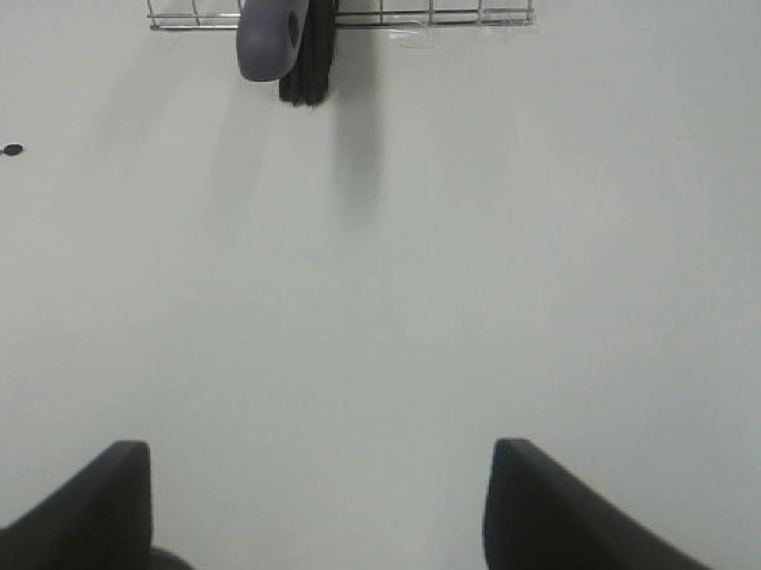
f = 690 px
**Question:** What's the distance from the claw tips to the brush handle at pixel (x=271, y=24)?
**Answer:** 27.5 centimeters.

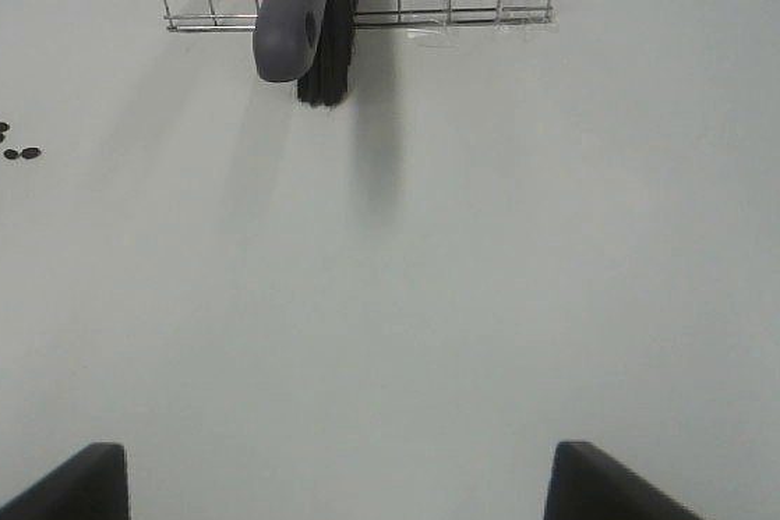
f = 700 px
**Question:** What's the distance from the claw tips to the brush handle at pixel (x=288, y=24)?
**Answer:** 27.4 centimeters.

